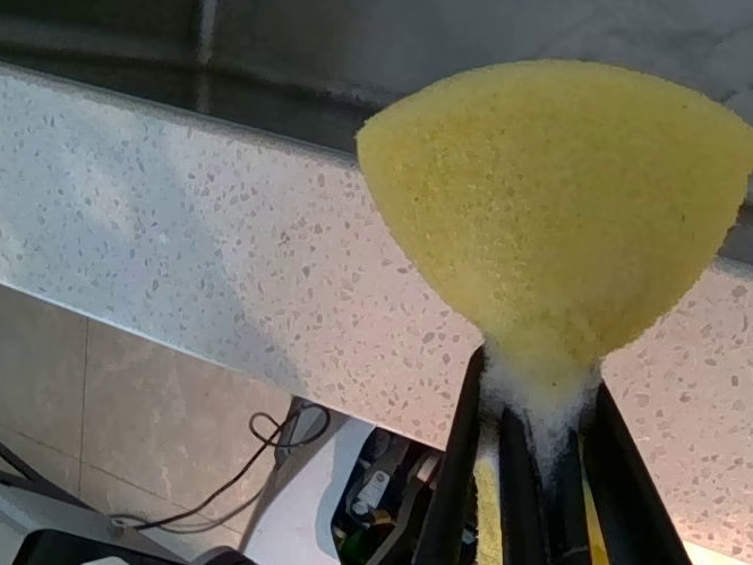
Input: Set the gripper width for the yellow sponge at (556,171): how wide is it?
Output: 4.2 centimetres
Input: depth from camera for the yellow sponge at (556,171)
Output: 9.4 centimetres
